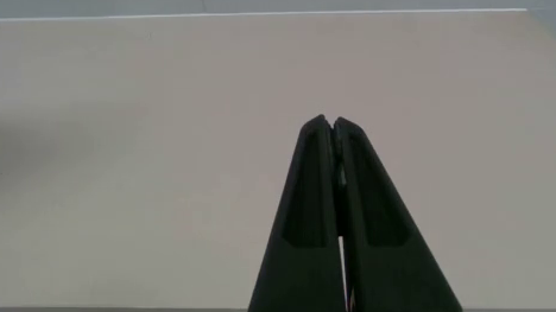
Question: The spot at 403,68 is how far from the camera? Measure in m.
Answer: 0.539 m.

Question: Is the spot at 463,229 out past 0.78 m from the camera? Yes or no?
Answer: No.

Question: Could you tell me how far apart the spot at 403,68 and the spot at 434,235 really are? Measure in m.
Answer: 0.279 m.

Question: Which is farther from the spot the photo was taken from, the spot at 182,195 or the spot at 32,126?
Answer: The spot at 32,126.

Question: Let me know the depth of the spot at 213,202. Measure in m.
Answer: 0.391 m.

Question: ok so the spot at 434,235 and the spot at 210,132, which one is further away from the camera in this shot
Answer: The spot at 210,132.

